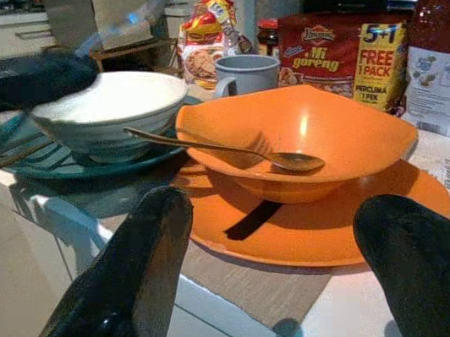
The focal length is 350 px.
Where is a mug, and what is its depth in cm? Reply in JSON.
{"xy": [249, 73], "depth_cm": 39.9}
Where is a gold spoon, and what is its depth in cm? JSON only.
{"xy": [291, 161], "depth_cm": 33.0}
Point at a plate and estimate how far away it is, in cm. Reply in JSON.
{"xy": [243, 226], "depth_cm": 26.2}
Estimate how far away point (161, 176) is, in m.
0.330
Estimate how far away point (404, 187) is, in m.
0.293
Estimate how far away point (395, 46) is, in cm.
42.7
